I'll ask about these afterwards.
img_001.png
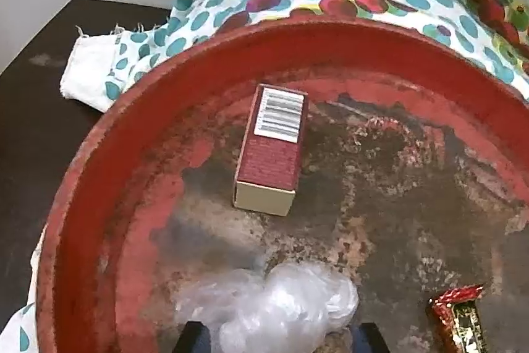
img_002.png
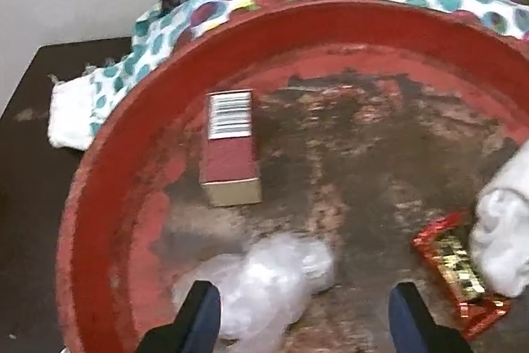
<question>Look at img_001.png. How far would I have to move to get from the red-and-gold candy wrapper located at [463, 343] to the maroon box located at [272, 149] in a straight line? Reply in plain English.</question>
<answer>roughly 13.4 cm</answer>
